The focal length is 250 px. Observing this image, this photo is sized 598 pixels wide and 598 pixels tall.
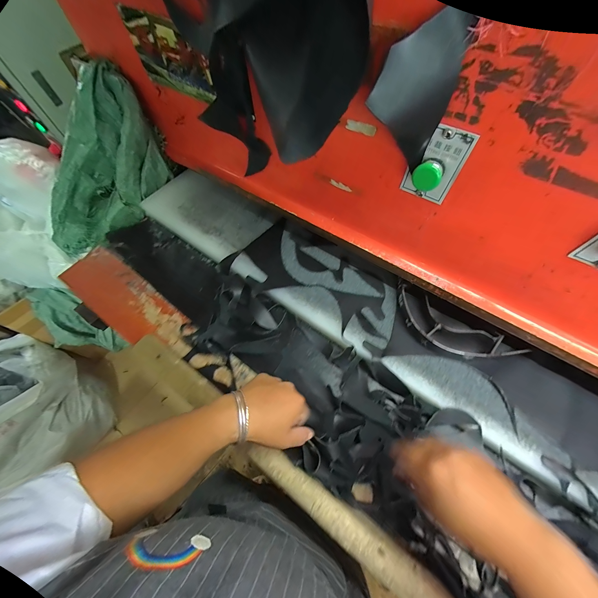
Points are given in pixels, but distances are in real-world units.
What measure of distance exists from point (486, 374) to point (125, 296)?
68.9 centimetres

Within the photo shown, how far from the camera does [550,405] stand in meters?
0.398

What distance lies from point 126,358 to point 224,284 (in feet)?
3.897

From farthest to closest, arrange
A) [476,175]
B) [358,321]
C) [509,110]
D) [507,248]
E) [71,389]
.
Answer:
[71,389] > [358,321] > [507,248] > [476,175] > [509,110]

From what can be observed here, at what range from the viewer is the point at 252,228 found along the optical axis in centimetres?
59.8

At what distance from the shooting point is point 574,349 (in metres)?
0.370

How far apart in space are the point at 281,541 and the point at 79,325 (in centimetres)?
120.8

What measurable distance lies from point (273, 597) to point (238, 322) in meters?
0.379

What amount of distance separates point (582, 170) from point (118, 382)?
174.8 centimetres

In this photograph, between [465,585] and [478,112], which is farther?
[465,585]

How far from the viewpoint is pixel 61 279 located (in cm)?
54.4

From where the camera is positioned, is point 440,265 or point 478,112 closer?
point 478,112

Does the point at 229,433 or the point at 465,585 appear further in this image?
the point at 465,585

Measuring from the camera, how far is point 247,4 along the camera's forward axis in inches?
9.97

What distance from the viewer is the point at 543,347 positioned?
38.6cm

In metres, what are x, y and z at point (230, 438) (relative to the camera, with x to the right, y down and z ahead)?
(-0.077, 0.157, 0.285)

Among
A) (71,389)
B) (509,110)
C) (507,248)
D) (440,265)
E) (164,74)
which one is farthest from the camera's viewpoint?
(71,389)

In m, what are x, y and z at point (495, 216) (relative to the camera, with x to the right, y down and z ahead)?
(0.249, -0.104, 0.319)

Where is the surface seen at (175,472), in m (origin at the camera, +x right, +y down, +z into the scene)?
(-0.134, 0.188, 0.274)

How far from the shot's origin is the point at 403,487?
0.358 metres

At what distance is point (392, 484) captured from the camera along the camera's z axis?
36.4 cm

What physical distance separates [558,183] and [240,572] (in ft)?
1.489

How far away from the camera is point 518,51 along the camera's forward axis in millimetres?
211
